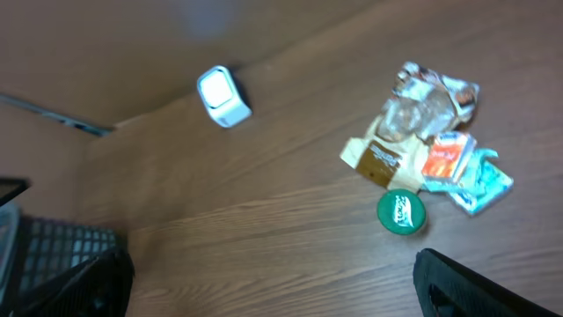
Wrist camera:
(1) Quick one: is the ribbed green cap at (401, 210) leftward of the tool tip? (Y/N)
Solution: N.
(2) If we only count the gripper's forward direction, how far is the ribbed green cap at (401, 210) from the fingertips in inches?
Solution: 11 inches.
